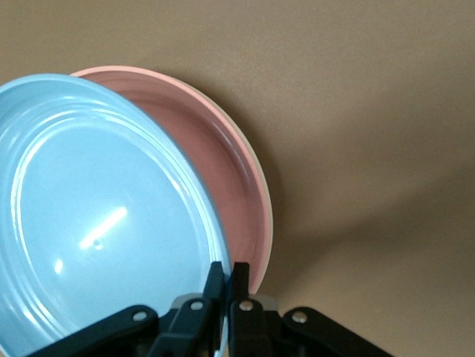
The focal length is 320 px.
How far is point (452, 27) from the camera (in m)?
0.187
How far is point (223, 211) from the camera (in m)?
0.225
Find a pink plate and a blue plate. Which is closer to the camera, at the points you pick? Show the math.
Pink plate: pixel (226, 172), depth ≈ 22.4 cm
Blue plate: pixel (100, 230), depth ≈ 19.3 cm
Comparison: 19.3 < 22.4
Closer: blue plate
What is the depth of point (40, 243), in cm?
20.3
